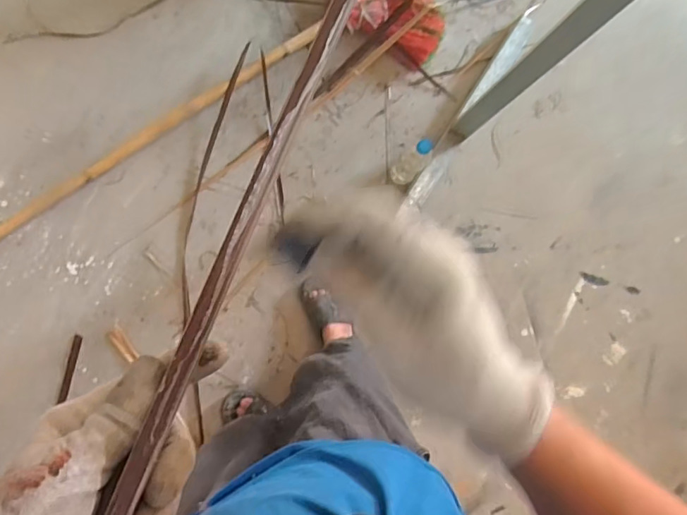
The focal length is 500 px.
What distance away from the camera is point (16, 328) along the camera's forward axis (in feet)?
3.690

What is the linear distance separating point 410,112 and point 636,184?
0.615 metres

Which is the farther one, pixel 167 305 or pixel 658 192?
pixel 658 192

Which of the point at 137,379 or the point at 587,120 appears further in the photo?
the point at 587,120

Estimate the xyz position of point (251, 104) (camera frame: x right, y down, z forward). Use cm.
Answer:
(-22.9, -38.2, 125.6)

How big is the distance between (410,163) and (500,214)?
0.989 ft

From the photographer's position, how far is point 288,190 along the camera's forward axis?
1272 millimetres

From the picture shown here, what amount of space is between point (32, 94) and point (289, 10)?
2.103 ft

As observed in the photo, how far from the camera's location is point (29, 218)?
115.0 cm

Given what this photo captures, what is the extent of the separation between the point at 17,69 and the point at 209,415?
91.5 cm

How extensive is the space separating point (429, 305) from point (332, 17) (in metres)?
0.156

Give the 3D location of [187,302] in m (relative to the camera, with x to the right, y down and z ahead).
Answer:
(-0.364, 0.104, 1.175)

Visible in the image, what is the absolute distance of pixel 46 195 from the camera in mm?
1159

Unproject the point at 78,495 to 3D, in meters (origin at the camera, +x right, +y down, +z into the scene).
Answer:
(-0.110, 0.099, 0.209)

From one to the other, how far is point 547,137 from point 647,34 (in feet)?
1.254

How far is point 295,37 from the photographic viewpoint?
1254 mm

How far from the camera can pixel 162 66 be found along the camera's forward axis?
1.226m

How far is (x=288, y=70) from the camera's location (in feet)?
4.110

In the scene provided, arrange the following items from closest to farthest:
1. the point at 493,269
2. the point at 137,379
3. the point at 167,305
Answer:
the point at 137,379 → the point at 167,305 → the point at 493,269

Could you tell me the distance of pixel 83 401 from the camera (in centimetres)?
24.3

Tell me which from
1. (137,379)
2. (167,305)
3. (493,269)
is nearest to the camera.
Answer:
(137,379)

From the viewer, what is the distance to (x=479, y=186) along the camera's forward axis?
1315 mm

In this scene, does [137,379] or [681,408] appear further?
[681,408]
